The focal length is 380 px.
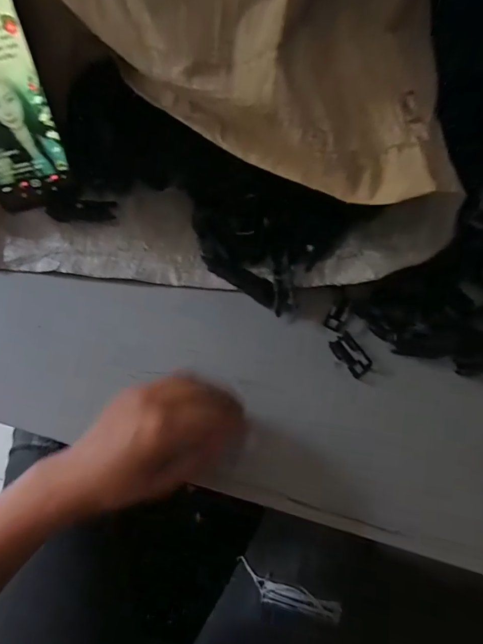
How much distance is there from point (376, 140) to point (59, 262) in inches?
11.00

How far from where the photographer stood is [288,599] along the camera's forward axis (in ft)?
1.18

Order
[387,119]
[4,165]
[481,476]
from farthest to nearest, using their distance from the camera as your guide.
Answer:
[4,165] > [481,476] > [387,119]

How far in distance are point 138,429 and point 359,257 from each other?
245mm

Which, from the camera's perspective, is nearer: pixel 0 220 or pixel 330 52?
pixel 330 52

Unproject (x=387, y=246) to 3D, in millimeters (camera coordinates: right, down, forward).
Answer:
(118, -58, 353)

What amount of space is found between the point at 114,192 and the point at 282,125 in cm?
21.5

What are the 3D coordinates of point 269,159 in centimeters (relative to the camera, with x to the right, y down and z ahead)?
(1.5, -10.4, 27.9)

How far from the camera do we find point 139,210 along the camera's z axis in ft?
1.30

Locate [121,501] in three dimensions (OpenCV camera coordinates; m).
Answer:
(-0.083, 0.123, 0.236)

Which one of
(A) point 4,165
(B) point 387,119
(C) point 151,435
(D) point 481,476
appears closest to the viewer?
(C) point 151,435

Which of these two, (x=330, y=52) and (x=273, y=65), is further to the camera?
(x=330, y=52)

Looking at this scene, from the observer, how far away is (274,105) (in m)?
0.24

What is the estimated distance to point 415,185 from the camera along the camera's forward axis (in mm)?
243

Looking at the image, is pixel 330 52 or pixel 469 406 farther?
pixel 469 406

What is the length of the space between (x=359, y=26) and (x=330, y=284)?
17.4cm

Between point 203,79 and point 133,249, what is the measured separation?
16.9 centimetres

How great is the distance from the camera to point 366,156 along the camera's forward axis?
0.831ft

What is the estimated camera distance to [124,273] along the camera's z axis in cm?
36.5

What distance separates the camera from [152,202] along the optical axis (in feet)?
1.30

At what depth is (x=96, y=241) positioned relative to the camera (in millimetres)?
378

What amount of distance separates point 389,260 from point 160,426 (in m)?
0.24

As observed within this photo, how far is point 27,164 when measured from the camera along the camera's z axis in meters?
0.36
